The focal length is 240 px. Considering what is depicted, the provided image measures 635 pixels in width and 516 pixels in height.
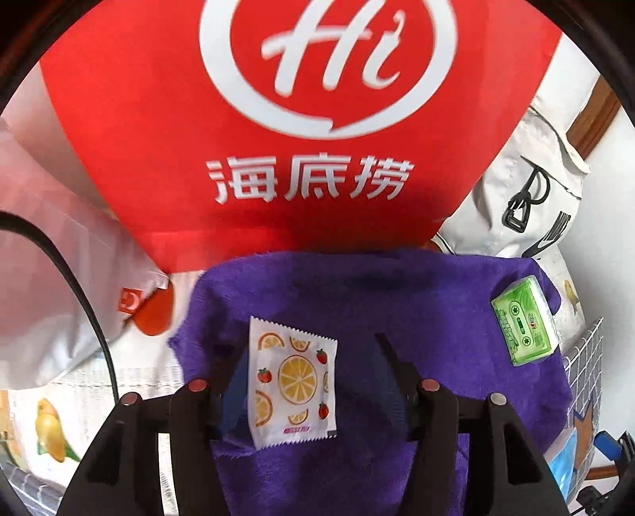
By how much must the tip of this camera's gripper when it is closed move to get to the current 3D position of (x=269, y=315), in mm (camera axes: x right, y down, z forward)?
(-26, -10, 16)

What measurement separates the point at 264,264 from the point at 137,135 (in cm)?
10.1

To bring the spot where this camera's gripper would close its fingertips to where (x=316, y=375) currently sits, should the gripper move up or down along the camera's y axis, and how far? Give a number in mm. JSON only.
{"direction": "down", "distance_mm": 23}

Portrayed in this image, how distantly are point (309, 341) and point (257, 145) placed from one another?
0.107m

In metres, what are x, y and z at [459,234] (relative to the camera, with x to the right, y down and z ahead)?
(0.138, -0.039, 0.198)

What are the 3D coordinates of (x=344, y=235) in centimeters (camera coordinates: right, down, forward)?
(2.0, -2.6, 15.3)

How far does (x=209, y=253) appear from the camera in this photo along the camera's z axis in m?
0.151

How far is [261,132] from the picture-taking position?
79 millimetres

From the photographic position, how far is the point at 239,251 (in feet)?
0.501

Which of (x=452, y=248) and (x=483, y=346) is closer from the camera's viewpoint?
(x=483, y=346)

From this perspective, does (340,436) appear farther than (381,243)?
No

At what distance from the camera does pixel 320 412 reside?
12.6 cm

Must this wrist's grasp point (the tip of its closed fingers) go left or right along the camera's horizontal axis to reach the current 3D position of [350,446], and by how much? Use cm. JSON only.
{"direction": "right", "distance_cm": 2.4}

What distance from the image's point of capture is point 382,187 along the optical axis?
0.385 feet

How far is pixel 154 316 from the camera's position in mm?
154

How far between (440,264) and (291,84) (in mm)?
160

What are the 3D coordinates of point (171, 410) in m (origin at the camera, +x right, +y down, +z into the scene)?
(-0.046, 0.043, 0.060)

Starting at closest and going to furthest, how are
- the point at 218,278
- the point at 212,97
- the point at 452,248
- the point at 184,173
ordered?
the point at 212,97 → the point at 184,173 → the point at 218,278 → the point at 452,248

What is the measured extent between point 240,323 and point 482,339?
8.19 inches

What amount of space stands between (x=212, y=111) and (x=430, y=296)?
0.636 ft

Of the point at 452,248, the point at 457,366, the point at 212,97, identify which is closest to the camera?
the point at 212,97

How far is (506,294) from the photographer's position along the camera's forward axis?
0.589 ft

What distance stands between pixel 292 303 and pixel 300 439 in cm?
8.3

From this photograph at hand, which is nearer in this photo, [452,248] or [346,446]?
[346,446]

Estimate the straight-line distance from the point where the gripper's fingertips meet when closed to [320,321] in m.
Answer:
0.026

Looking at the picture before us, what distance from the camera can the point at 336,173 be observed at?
105 millimetres

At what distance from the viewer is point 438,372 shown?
0.163 m
